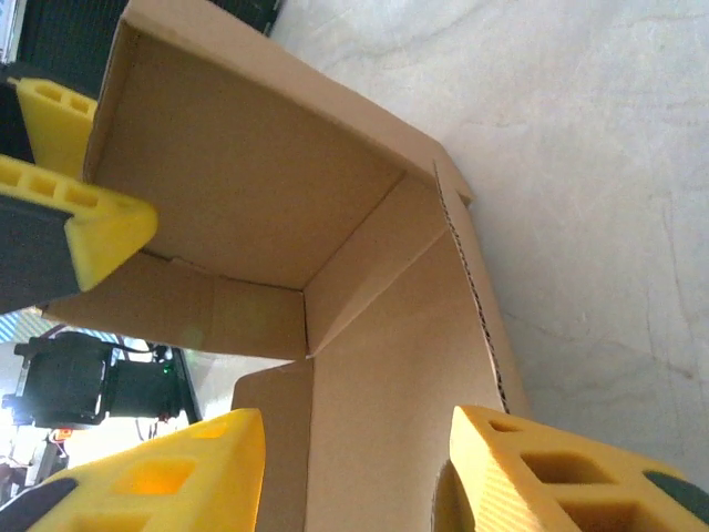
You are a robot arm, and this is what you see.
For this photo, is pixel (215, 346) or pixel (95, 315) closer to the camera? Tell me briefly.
Pixel (95, 315), it seems.
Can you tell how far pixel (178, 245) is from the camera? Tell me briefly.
24.3 centimeters, roughly.
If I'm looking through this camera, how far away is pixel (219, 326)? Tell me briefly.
Roughly 25.8 centimeters.
